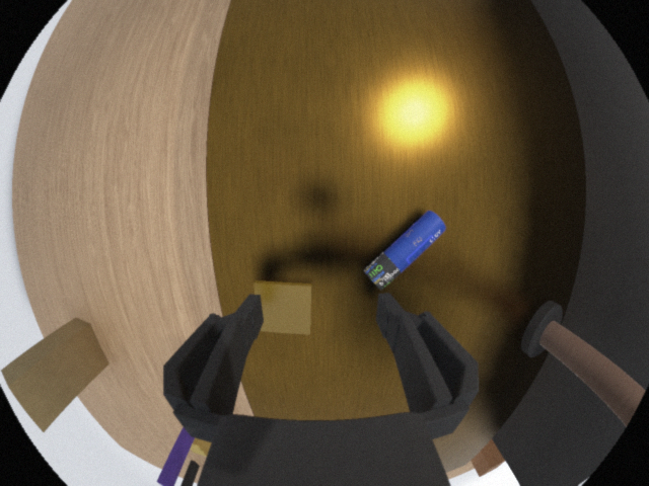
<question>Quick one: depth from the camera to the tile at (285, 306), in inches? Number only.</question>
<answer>6.9</answer>
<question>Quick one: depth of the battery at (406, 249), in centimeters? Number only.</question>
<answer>15.2</answer>
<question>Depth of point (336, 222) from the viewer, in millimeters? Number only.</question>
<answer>167</answer>
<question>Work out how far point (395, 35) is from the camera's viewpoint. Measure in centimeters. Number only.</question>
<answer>13.2</answer>
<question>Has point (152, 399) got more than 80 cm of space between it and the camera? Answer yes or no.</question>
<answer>Yes</answer>
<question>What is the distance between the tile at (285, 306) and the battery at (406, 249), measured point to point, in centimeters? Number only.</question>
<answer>10.5</answer>
